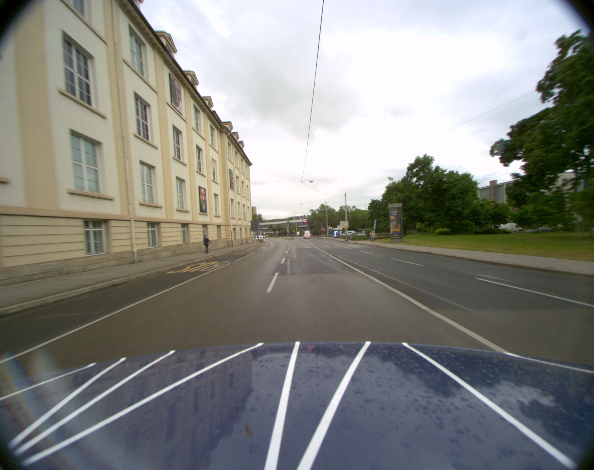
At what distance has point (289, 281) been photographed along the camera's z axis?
7.56 metres

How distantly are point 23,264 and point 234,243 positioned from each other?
2517 cm

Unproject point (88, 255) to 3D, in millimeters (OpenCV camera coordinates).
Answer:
(-11348, 1004, 11292)

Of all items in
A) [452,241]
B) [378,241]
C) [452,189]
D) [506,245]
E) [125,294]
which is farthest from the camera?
[452,189]

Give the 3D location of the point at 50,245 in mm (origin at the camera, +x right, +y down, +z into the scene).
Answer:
(-10781, 343, 9091)

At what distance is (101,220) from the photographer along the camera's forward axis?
37.6 ft

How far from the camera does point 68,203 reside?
32.8 feet

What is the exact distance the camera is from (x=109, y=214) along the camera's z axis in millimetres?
12178

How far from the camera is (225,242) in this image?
3105 cm

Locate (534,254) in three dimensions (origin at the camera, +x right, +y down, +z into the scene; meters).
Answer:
(11.87, 0.85, 10.47)

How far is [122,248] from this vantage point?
12810 millimetres

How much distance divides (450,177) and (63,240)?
4213cm

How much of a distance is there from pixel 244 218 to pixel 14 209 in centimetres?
3373

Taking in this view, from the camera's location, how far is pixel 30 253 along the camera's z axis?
841 cm

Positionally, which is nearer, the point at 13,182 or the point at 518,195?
the point at 13,182

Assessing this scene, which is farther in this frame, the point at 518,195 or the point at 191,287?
the point at 518,195

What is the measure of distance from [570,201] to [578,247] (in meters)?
5.04

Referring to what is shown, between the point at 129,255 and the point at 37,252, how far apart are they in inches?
183

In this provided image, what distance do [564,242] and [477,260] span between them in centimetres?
708

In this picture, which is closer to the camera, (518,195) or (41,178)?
(41,178)

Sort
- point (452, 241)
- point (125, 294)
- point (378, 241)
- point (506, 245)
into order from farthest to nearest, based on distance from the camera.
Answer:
point (378, 241)
point (452, 241)
point (506, 245)
point (125, 294)

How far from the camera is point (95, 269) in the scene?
11.0m

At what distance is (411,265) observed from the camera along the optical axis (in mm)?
10003
